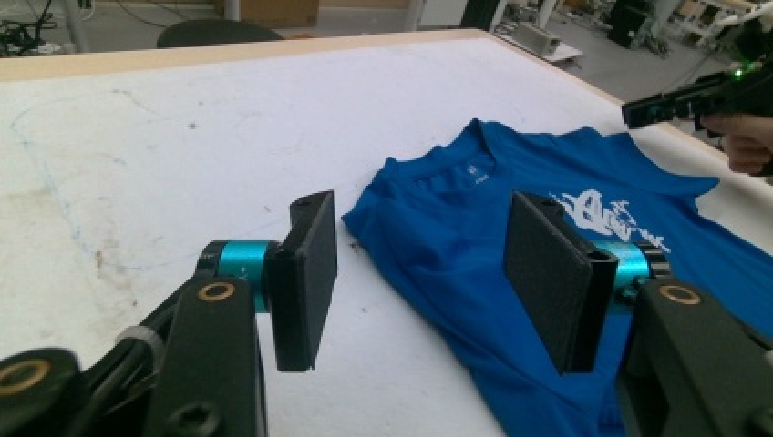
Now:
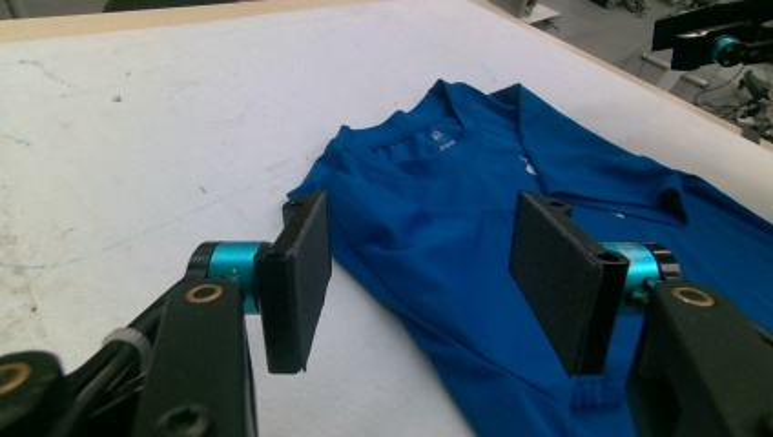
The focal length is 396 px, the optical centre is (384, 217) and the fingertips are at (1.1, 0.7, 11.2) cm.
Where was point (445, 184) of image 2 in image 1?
[480, 215]
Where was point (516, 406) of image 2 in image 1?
[549, 418]
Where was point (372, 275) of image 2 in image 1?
[418, 294]
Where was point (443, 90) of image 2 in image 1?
[478, 128]
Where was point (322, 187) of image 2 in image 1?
[375, 213]
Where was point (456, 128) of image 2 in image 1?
[490, 163]
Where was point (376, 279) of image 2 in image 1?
[422, 297]
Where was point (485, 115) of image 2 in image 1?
[517, 152]
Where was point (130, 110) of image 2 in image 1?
[203, 136]
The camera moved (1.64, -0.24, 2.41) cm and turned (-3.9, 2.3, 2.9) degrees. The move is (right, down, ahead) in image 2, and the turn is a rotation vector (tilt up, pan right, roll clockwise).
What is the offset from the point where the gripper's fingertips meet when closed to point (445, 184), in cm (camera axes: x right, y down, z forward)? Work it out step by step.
Match in image 1: (480, 215)
Lens distortion: small
Without the rotation = (480, 215) rotated by (3.9, -2.3, -2.9) degrees = (463, 184)
Parallax in x = 463 - 445 = 18 px
Pixels from centre = 463 - 384 = 79 px
Depth = (focal length * move right - pixels from centre * move ahead) / parallax = (396 * 1.64 - 79 * 2.41) / 18 = (649.44 - 190.39) / 18 = 459.05 / 18 = 25.5 cm
Right of the camera = (x - centre x) * depth / focal length = (445 - 384) * 25.5 / 396 = 3.9 cm
Down from the camera = (y - centre y) * depth / focal length = (184 - 217) * 25.5 / 396 = -2.1 cm
From the fingertips = (right, down, depth) - fingertips = (3.9, -2.1, 25.5) - (1.1, 0.7, 11.2) = (2.8, -2.8, 14.3) cm
If I closed now, would that point be between the fingertips? no
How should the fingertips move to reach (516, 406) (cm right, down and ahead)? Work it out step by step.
Match in image 1: (549, 418)
Lens distortion: small
Without the rotation = (549, 418) rotated by (3.9, -2.3, -2.9) degrees = (535, 375)
Parallax in y = 375 - 406 = -31 px
Pixels from centre = 375 - 217 = 158 px
Depth = (focal length * move down - pixels from centre * move ahead) / parallax = (396 * (-0.24) - 158 * 2.41) / (-31) = (-95.04 - 380.78) / (-31) = -475.82 / (-31) = 15.3 cm
Right of the camera ~ 5.2 cm
Down from the camera ~ 7.5 cm
From the fingertips = (right, down, depth) - fingertips = (5.2, 7.5, 15.3) - (1.1, 0.7, 11.2) = (4.1, 6.8, 4.1) cm
If I closed now, would that point be between the fingertips? no
